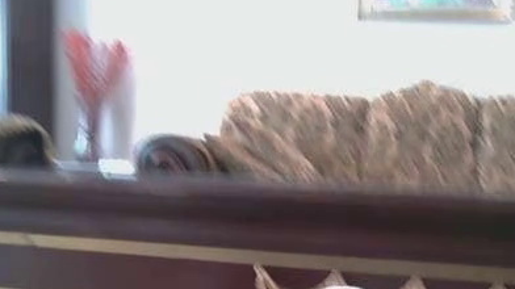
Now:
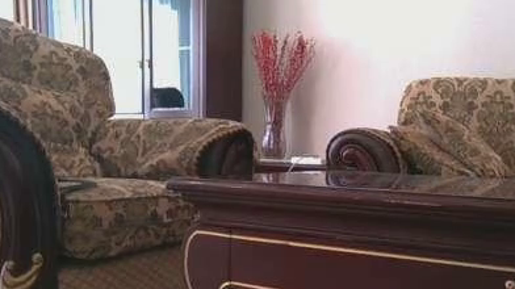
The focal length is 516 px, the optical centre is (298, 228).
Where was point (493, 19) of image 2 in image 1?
[309, 36]
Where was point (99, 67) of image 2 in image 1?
out of view
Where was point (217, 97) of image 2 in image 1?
[21, 97]
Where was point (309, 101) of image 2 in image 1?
[130, 107]
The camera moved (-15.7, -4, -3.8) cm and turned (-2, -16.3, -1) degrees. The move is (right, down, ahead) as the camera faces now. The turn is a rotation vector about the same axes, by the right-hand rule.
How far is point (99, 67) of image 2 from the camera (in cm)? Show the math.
Match in image 1: out of view, so can't triangulate
Depth by eye ≈ 202.8 cm
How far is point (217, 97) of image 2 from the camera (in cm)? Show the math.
Match in image 1: (21, 97)
Lens distortion: small
With the camera's turn undone = (21, 97) rotated by (2, 16.3, 1) degrees = (190, 88)
Shift in x = 190 - 217 = -27 px
Pixels from centre = 190 - 298 = -108 px
Depth = (focal length * move right - pixels from centre * move ahead) / shift = (516 * (-15.7) - (-108) * (-3.8)) / (-27) = (-8101.2 - 410.4) / (-27) = -8511.6 / (-27) = 315.2 cm
